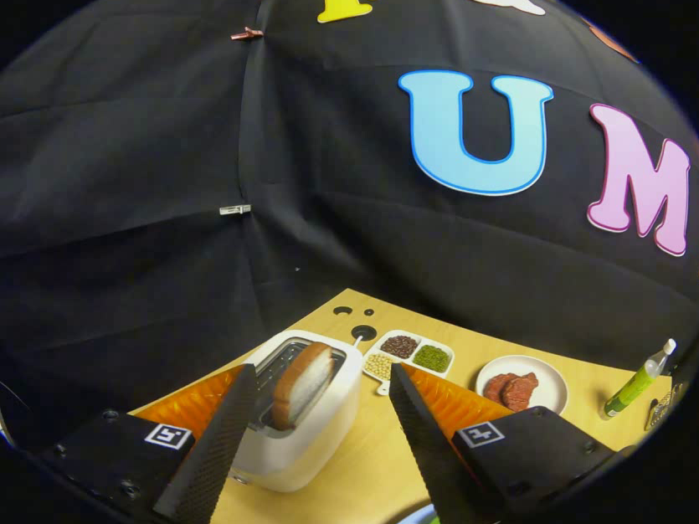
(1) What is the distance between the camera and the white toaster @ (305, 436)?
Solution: 18.4 centimetres
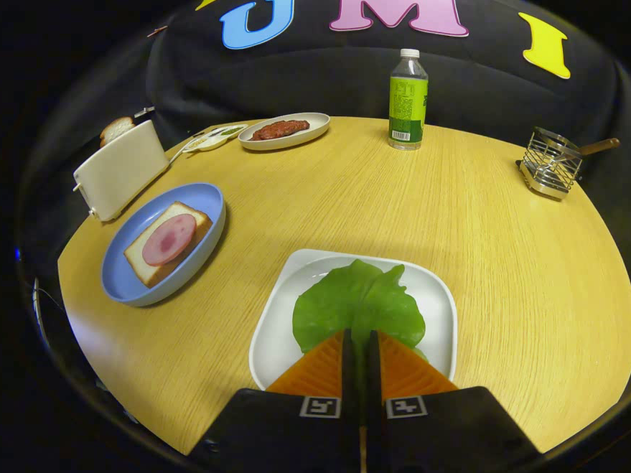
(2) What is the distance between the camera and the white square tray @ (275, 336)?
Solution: 16.3 centimetres
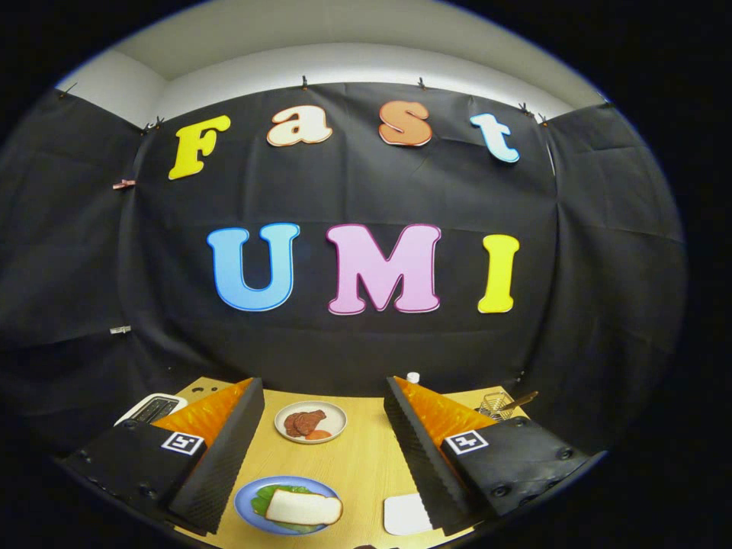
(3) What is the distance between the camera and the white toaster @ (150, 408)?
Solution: 31.0 centimetres
